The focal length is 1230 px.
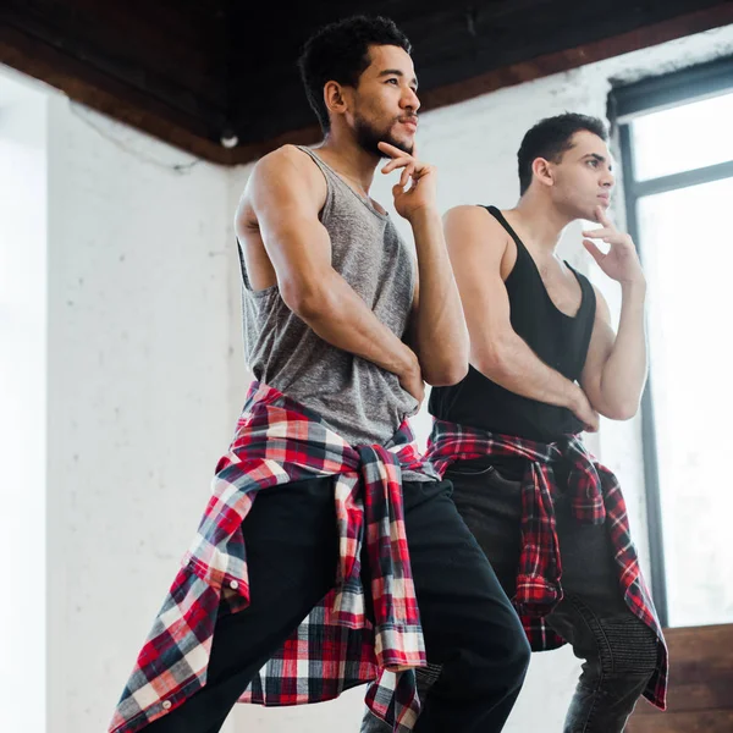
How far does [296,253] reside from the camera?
5.75ft

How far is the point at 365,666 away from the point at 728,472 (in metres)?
1.24

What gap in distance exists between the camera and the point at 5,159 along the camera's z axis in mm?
3277

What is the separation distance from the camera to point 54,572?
3057mm

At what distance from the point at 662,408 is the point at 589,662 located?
2.26ft

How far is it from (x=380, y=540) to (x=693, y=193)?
1.54 meters

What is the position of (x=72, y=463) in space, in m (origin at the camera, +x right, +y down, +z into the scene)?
(-0.75, 0.25, 3.15)

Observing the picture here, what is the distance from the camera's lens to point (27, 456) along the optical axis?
311cm

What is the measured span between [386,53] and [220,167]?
1.80 m

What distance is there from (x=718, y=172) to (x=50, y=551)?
6.09 feet

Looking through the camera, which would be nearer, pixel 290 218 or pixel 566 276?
pixel 290 218

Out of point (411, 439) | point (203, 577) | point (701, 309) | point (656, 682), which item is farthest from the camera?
point (701, 309)

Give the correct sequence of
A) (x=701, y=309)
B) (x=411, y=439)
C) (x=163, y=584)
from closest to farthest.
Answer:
(x=411, y=439), (x=701, y=309), (x=163, y=584)

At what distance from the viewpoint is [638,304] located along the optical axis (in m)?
2.65

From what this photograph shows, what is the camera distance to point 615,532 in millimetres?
2422

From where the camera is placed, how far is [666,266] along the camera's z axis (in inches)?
113

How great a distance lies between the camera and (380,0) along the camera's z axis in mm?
3461

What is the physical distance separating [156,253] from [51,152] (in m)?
0.42

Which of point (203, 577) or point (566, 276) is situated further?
point (566, 276)

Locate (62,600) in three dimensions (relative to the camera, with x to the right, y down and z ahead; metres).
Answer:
(-0.75, 0.58, 3.06)

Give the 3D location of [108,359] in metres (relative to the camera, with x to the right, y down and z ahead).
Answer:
(-0.69, -0.02, 3.30)

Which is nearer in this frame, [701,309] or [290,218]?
[290,218]

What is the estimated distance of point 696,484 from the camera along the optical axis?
2.79 metres
